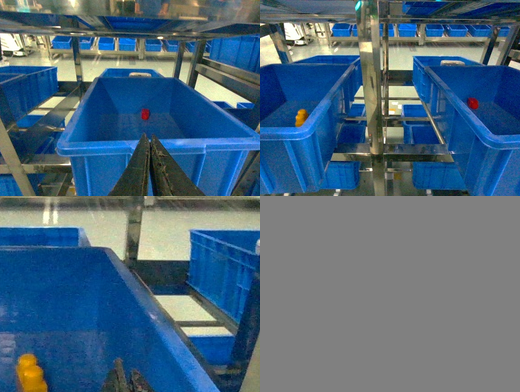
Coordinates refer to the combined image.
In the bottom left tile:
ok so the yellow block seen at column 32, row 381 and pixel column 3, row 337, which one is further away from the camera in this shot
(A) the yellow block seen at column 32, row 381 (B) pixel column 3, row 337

(B) pixel column 3, row 337

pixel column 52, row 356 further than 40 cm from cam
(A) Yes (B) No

(A) Yes

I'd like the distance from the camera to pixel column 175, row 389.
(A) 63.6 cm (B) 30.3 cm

(B) 30.3 cm

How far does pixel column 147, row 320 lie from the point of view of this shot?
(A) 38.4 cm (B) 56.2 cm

(A) 38.4 cm

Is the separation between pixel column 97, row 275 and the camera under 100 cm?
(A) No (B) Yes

(B) Yes

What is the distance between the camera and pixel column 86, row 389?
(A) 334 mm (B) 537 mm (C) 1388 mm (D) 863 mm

(B) 537 mm

